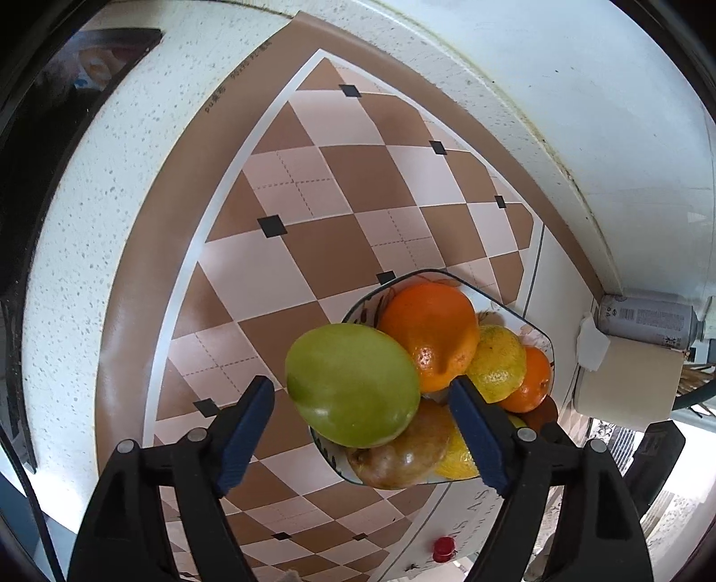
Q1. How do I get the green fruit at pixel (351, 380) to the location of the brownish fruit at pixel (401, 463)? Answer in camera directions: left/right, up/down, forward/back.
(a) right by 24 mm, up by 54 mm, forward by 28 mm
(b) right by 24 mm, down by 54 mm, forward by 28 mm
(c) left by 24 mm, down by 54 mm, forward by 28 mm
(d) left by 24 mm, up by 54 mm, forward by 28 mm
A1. (b) right by 24 mm, down by 54 mm, forward by 28 mm

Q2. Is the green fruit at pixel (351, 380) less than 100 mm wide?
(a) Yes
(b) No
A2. (a) Yes

